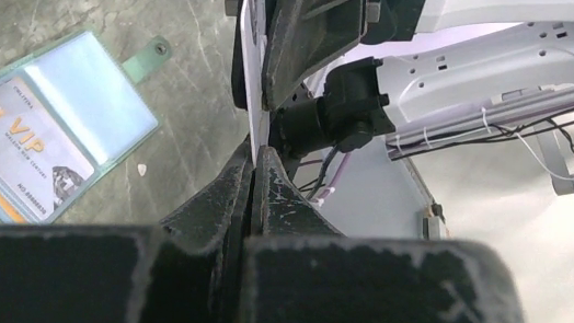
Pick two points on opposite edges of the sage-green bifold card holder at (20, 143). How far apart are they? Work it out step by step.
True size: about 10.5 cm
Edges: (22, 60), (88, 188)
Size in the image = sqrt((88 - 22)^2 + (188 - 60)^2) = 144 px
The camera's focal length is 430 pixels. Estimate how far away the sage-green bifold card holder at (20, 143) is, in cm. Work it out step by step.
Distance = focal length * true size / size in the image = 430 * 10.5 / 144 = 31.4 cm
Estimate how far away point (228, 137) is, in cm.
46.9
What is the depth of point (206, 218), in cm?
8.4
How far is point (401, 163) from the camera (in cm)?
88.1
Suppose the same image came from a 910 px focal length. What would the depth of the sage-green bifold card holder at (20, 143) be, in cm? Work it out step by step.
Distance = focal length * true size / size in the image = 910 * 10.5 / 144 = 66.4 cm
